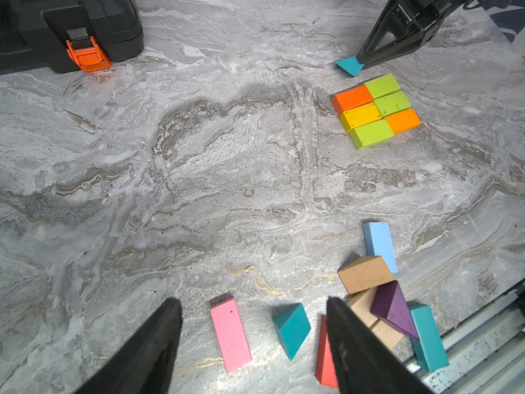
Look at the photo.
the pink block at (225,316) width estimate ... 28 millimeters
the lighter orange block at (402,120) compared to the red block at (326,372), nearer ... the red block
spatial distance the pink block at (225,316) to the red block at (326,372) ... 125 millimeters
